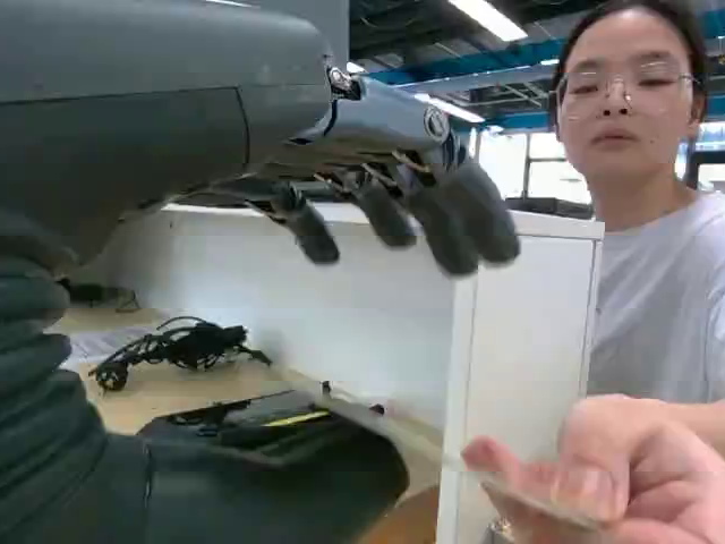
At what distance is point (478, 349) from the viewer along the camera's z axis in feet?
1.073

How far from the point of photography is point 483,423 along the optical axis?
0.336m

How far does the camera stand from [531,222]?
1.141ft

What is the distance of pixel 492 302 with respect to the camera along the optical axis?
1.086 feet

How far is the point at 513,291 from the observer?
0.348 meters

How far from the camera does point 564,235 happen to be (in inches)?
15.15
